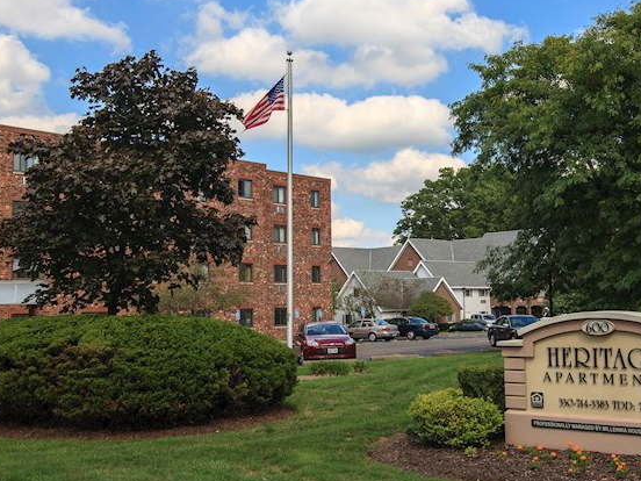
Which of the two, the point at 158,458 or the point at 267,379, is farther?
the point at 267,379

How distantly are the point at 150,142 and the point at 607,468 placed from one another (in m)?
9.25

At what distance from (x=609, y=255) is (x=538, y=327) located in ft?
50.5

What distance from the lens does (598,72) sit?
76.9 ft

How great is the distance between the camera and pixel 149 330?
11.9 metres

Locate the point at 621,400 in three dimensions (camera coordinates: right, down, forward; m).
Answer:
(3.44, 1.82, 9.29)

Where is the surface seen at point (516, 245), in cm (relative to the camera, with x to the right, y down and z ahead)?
(742, 20, 3100)

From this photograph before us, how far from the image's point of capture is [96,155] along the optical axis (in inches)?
533

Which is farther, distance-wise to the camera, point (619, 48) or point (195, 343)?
point (619, 48)

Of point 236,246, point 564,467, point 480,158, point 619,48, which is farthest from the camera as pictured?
point 480,158

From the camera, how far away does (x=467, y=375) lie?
35.3ft

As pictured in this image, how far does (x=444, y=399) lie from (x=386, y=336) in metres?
42.4

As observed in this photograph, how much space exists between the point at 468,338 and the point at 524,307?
76.0ft

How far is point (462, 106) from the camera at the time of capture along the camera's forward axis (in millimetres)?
29862

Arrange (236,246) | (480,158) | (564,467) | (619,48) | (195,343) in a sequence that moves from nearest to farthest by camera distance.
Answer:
(564,467)
(195,343)
(236,246)
(619,48)
(480,158)

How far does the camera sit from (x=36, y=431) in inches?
454

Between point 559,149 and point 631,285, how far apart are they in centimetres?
449

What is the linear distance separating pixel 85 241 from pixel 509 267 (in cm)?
2077

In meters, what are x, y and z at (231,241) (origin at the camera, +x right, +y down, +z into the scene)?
(-1.57, 0.01, 14.67)

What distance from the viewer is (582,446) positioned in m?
9.42

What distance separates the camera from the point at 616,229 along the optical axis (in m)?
25.3

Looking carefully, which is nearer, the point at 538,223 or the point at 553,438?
the point at 553,438

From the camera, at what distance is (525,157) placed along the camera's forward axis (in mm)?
26073
